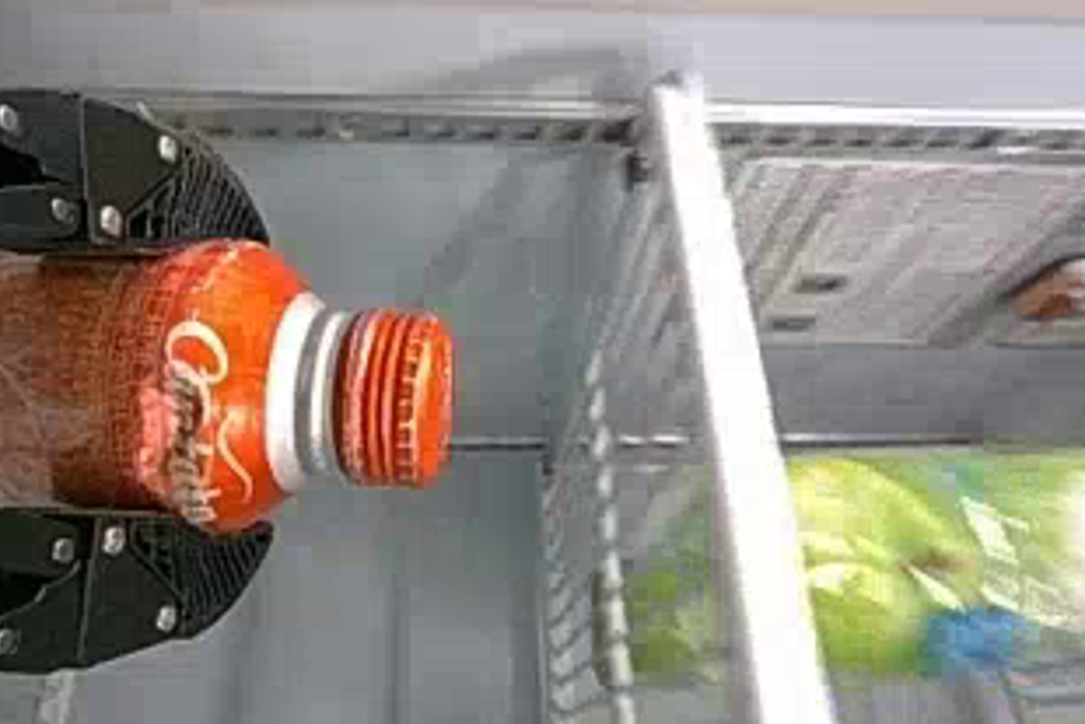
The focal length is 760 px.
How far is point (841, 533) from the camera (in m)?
0.17
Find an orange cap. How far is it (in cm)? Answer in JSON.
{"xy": [393, 403], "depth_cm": 15.5}
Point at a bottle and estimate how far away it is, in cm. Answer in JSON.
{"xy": [134, 382], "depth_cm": 13.7}
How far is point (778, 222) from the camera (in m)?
0.30
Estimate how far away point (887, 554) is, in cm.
17.0
